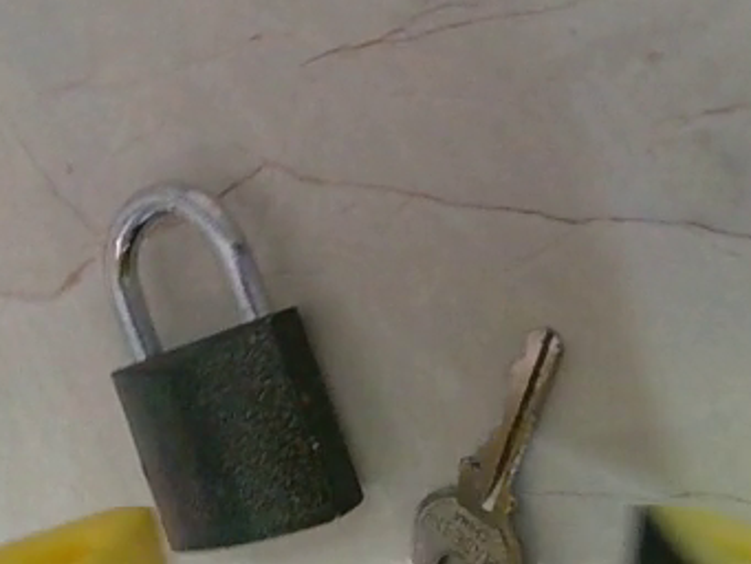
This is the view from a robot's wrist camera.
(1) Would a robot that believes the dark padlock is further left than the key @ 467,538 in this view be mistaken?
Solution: No.
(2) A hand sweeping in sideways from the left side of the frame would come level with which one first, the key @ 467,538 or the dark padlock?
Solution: The dark padlock.
